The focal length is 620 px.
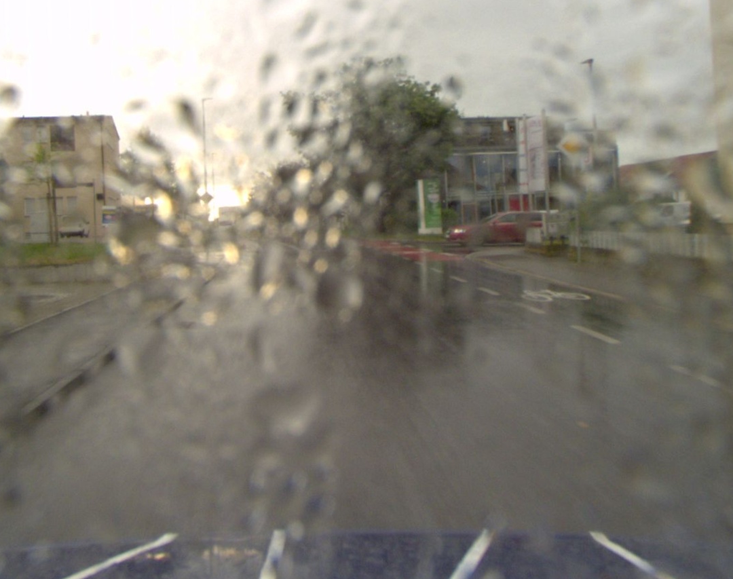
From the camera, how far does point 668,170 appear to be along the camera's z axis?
82.6 meters

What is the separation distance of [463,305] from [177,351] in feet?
15.2

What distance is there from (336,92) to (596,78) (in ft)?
63.3

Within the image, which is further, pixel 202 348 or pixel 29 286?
pixel 29 286

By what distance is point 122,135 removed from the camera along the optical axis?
65.1m

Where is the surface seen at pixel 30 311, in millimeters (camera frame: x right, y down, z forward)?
(-5550, 370, 9514)

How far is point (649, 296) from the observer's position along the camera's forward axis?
10.4m

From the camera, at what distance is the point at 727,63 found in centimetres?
1573

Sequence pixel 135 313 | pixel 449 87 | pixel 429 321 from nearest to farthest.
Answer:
pixel 429 321 → pixel 135 313 → pixel 449 87

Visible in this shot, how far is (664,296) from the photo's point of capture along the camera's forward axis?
1023cm

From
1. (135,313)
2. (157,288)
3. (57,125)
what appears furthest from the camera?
(57,125)

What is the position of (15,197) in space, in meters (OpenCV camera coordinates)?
(-32.31, -8.27, 51.88)

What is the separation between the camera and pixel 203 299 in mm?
12028

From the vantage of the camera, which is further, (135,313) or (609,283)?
(609,283)

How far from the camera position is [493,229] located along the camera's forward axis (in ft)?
85.5

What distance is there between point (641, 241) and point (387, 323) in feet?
22.2

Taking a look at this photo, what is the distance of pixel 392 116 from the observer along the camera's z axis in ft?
106

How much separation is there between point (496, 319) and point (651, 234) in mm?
5247

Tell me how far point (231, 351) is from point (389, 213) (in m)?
29.5

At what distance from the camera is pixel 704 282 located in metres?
11.1

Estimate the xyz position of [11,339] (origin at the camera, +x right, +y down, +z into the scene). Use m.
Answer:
(-4.61, 0.65, 7.49)

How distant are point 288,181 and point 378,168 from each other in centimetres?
3362

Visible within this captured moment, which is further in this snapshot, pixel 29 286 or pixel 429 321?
pixel 29 286
